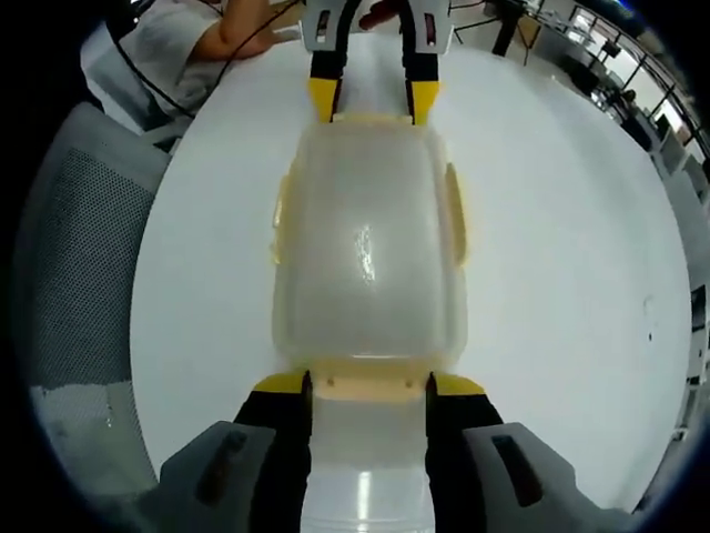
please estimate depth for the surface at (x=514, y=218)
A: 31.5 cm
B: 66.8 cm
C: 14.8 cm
C
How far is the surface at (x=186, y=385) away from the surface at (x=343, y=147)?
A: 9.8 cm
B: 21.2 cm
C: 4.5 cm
B
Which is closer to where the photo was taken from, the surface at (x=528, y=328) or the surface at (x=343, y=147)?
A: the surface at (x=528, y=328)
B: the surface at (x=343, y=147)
A
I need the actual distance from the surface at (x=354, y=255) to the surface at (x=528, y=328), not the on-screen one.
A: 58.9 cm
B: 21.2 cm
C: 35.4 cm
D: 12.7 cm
D
